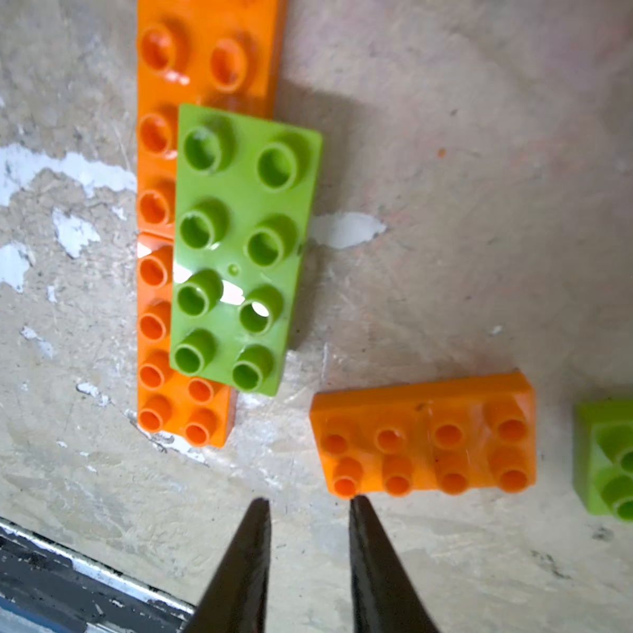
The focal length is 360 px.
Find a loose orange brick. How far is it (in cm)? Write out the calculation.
Location: (424, 438)
Edges: (318, 454), (535, 430)
Span in the image = √((535 − 318)² + (454 − 430)²) = 218 px
Actual span ≈ 6.1 cm
Distance from the camera = focal length × actual span / span in the image = 360 × 6.1 / 218 = 10.1 cm
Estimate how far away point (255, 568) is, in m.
0.072
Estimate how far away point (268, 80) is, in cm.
8.2
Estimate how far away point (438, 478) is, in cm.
10.6
